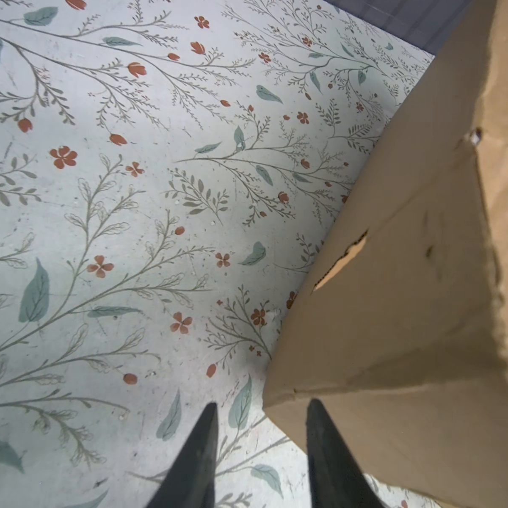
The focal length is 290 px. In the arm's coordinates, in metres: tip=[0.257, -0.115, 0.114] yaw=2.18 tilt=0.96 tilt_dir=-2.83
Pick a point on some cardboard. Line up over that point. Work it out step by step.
Cardboard: at (497, 210)
Spot straight below the gripper: (195, 408)
Gap right in the picture ≈ 0.040 m
Gap up in the picture ≈ 0.047 m
Picture right, in the arm's axes = (cos(yaw), sin(yaw)) = (cos(2.18), sin(2.18)) = (-0.572, 0.820)
Picture up, in the arm's axes = (-sin(yaw), cos(yaw)) = (-0.820, -0.572)
Move = gap right × picture right + gap up × picture up = 0.040 × (-0.572, 0.820) + 0.047 × (-0.820, -0.572) = (-0.061, 0.006) m
Target = tip + move = (0.257, -0.115) + (-0.061, 0.006) = (0.196, -0.109) m
Distance to move = √((-0.061)² + 0.006²) = 0.061 m
Lined up before moving (within 0.02 m)? 0.061 ≥ 0.02, so no
